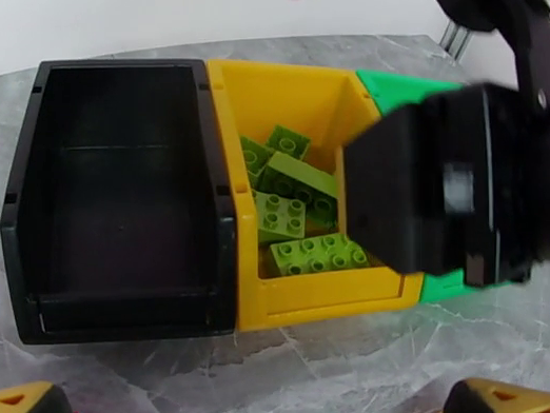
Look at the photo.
In the wrist camera image, does the yellow bin at 323,104 need to be moved right or left to be at the black bin at 119,237? left
If the black bin at 119,237 were picked up and set down at the green brick at 289,141, which way would it have moved across the image: left or right? right
Moving the black bin at 119,237 toward the green brick at 289,141: up or down, as seen in the picture? up
From what you can see on screen, is the black bin at 119,237 up or down from the yellow bin at 323,104? down
